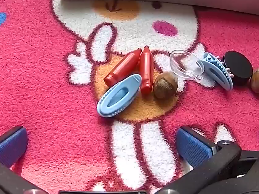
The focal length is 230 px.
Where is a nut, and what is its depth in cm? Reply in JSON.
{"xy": [164, 85], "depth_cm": 16.0}
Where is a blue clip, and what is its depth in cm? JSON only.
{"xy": [119, 95], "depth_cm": 15.9}
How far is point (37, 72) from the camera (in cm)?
18.3
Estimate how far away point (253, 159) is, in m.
0.079
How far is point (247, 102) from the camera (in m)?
0.168
